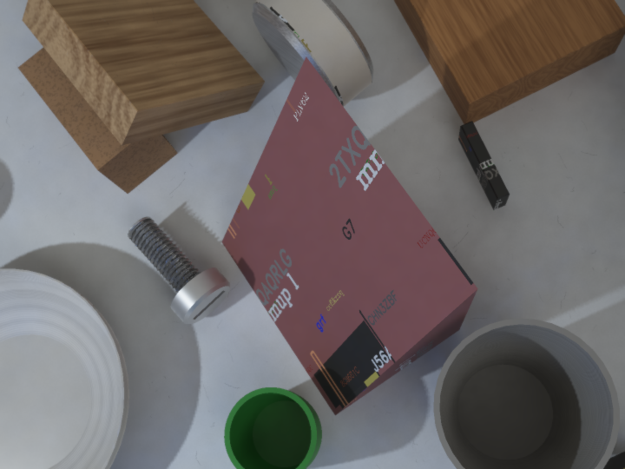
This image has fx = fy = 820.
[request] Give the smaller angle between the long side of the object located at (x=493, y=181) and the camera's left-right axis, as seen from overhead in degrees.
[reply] approximately 67 deg
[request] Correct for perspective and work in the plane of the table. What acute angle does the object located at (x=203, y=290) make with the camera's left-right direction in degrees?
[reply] approximately 47 deg
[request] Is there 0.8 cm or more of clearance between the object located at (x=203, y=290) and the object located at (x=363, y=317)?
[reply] yep
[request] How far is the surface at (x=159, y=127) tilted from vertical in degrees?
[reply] approximately 0 deg
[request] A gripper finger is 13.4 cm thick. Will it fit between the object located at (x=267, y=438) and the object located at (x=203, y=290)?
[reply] nope
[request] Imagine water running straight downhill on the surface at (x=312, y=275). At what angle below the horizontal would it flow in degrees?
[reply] approximately 60 deg
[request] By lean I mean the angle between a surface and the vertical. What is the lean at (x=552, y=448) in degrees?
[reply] approximately 8 deg
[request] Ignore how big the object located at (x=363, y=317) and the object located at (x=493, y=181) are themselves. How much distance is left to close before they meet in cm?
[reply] approximately 6.2 cm
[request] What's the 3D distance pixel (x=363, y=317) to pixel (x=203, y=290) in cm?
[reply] approximately 11.2 cm
